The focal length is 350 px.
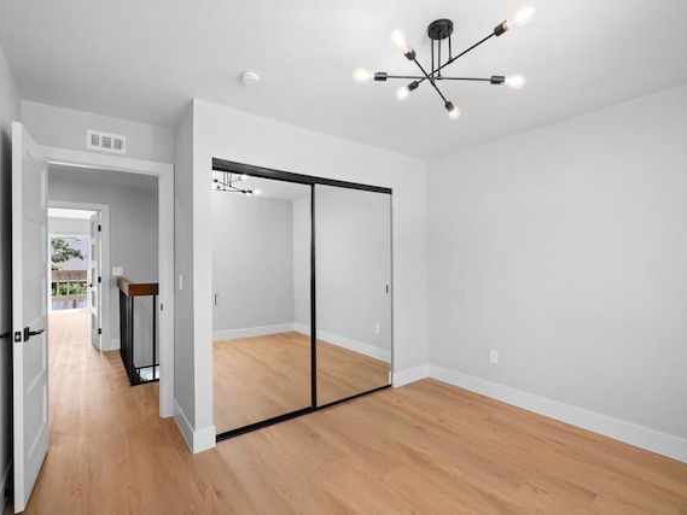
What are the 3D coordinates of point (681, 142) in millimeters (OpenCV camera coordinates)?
(2339, -793, 2345)

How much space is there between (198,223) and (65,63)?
119 centimetres

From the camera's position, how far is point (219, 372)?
9.11 ft

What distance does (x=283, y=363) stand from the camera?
130 inches

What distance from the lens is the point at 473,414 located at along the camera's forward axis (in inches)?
121

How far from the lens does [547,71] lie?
217cm

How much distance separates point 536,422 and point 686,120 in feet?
8.26

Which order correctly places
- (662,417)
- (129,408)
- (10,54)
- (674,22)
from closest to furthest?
(674,22) → (10,54) → (662,417) → (129,408)

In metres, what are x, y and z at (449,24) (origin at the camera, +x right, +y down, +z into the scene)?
(0.53, -1.16, 1.72)

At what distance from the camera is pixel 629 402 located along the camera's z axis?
256 centimetres

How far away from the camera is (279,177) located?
302 cm

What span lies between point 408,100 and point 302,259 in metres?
1.62

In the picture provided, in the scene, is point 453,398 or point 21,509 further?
point 453,398

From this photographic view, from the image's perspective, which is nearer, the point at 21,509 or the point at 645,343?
the point at 21,509

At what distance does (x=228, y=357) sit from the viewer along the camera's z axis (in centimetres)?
286

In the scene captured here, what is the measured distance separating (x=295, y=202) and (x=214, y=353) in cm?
146

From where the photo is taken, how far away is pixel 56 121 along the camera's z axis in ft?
8.85

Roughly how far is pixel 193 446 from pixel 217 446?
0.55 ft

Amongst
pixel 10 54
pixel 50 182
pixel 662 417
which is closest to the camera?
pixel 10 54

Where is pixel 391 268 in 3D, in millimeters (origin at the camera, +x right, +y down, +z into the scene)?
(527, 119, 3765)

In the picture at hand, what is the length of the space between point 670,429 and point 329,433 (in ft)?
8.03

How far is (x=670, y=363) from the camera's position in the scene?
2386 millimetres

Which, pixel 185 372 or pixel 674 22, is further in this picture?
pixel 185 372
